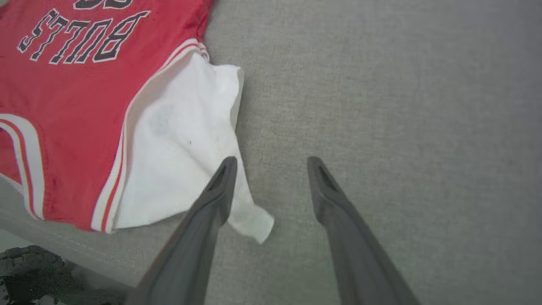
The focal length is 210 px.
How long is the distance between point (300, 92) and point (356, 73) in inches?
1.84

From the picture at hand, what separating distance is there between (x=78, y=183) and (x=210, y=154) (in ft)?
0.355

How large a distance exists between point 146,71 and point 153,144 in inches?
2.80

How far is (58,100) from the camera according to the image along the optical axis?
17.6 cm

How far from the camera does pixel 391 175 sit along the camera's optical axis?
0.425 feet

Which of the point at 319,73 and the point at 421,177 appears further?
the point at 319,73

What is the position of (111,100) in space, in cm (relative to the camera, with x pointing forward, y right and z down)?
(17.1, -13.3, -4.1)

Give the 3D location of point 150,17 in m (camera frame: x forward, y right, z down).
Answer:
(0.197, -0.116, -0.130)

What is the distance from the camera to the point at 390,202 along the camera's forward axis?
127mm

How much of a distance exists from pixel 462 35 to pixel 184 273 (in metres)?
0.255

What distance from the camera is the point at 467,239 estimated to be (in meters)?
0.122

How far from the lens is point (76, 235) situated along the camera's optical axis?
150 millimetres

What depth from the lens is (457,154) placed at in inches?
5.25

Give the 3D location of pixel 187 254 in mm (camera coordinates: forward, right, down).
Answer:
(65, -26, 34)

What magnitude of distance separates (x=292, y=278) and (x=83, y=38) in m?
0.289

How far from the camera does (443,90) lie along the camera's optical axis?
14.9cm

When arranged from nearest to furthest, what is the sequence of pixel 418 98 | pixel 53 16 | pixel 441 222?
pixel 441 222
pixel 418 98
pixel 53 16

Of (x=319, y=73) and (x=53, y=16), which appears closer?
(x=319, y=73)

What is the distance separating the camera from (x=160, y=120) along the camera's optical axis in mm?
155

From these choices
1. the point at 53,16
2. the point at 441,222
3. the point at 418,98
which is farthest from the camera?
the point at 53,16

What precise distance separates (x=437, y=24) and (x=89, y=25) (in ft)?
1.104

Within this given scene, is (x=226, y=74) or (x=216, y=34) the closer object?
(x=226, y=74)

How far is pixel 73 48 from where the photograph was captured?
197 millimetres
